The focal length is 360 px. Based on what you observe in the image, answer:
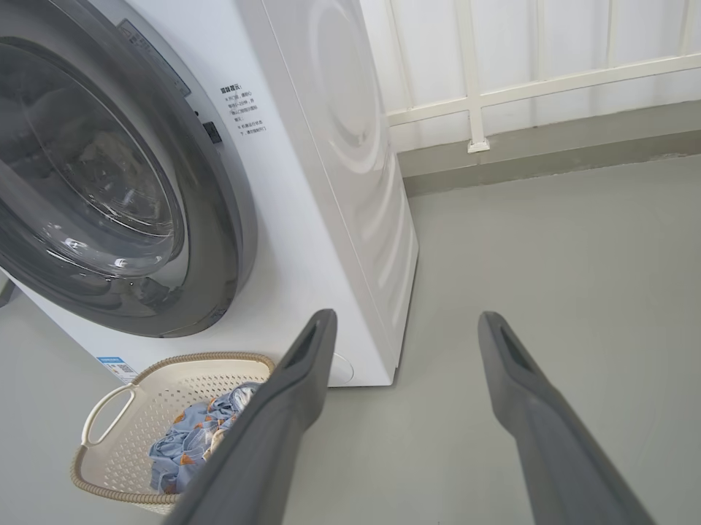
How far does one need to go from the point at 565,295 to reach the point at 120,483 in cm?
80.2

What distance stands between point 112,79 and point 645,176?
1.132 m

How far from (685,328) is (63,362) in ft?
4.628

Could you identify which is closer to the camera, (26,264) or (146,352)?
(26,264)

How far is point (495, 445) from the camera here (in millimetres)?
475

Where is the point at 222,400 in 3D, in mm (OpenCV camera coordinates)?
(-168, 184, 499)

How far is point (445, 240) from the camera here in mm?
926

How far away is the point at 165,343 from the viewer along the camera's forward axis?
25.65 inches

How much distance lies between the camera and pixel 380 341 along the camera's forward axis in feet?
1.823

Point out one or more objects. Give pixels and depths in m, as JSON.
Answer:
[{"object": "white railing", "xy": [586, 78], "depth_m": 0.935}]

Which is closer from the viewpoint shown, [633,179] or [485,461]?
[485,461]

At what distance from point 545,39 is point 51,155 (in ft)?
3.711

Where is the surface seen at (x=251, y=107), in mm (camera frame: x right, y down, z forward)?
(-93, -148, 357)

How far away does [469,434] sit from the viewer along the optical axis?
502 mm

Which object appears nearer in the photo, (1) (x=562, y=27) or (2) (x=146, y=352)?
(2) (x=146, y=352)

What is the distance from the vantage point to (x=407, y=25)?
3.324 feet

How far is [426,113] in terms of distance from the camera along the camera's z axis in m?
1.092

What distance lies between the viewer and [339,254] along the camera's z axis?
0.454 metres
